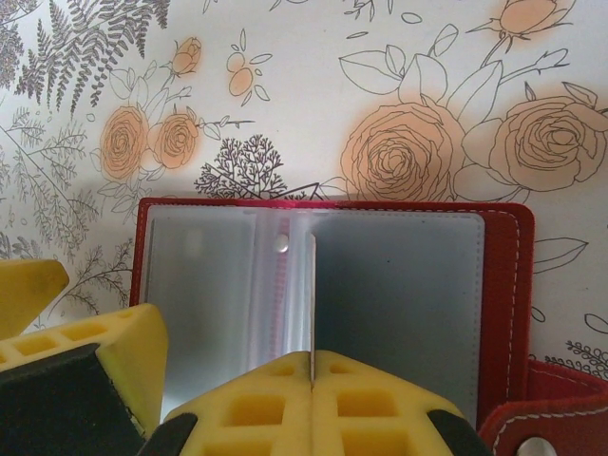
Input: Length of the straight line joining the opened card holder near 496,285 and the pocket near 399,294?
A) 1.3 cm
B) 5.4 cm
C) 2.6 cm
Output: C)
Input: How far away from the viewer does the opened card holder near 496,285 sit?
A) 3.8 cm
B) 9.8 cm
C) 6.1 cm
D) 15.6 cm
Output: B)
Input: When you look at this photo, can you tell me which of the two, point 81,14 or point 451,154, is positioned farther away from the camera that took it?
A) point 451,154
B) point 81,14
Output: B)
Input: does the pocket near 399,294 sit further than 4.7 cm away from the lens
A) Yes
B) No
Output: A)
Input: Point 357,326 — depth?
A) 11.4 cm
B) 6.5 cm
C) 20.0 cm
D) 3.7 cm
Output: A)
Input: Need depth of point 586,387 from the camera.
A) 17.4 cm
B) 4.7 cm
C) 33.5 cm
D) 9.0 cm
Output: D)
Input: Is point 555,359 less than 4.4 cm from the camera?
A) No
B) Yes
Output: A)
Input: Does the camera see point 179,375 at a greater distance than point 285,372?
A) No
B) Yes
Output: B)
